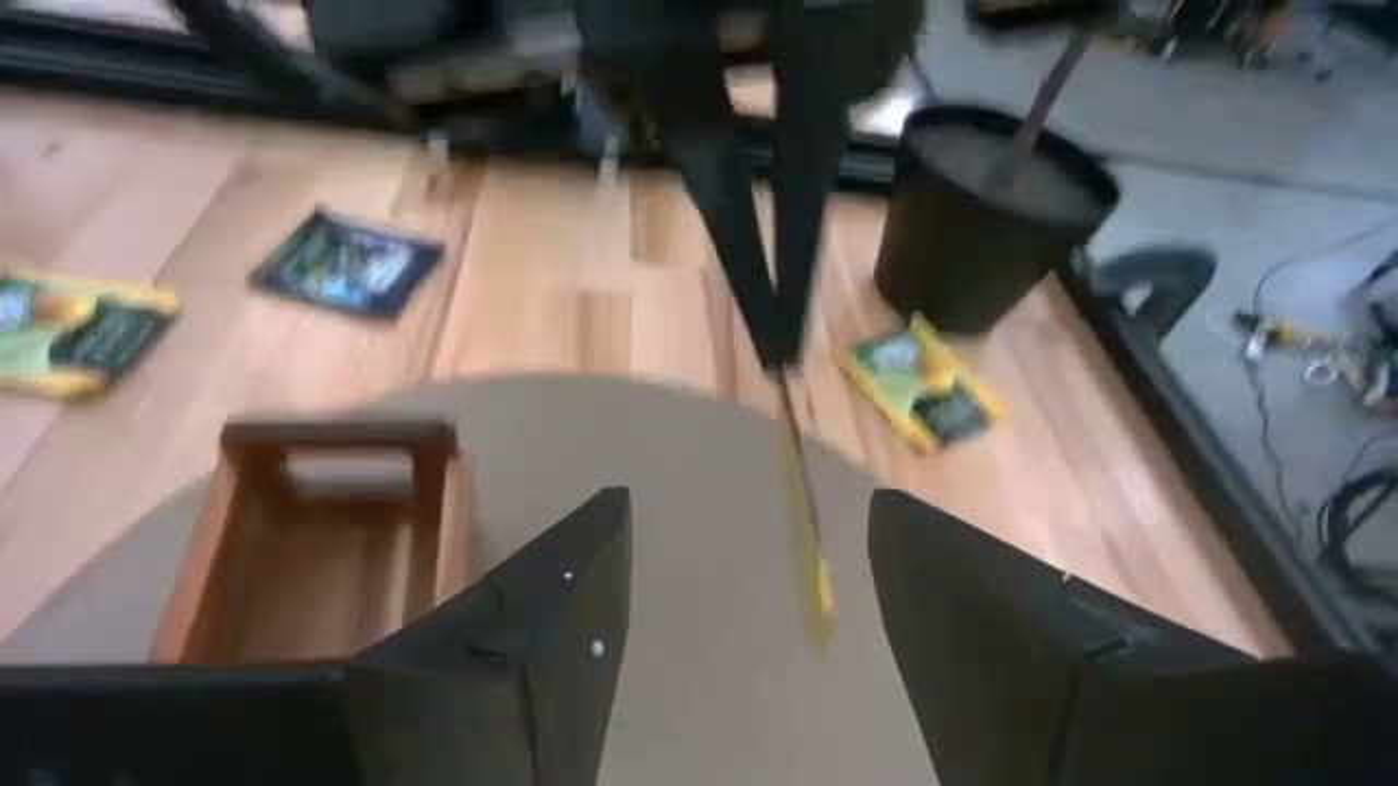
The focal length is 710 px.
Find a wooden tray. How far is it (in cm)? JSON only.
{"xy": [328, 555], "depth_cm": 25.6}
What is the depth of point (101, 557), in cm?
24.8
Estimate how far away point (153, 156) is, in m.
0.400
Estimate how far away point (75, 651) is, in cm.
22.7
